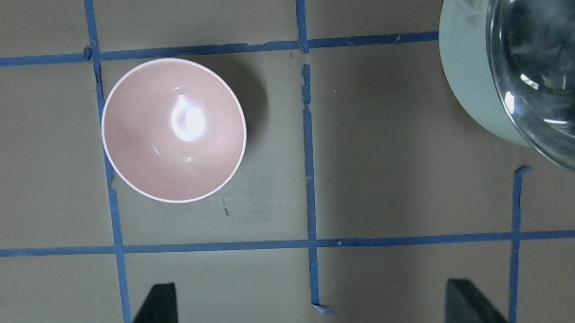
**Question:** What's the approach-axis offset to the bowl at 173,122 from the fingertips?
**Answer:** 0.354 meters.

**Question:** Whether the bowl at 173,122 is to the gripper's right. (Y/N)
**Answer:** N.

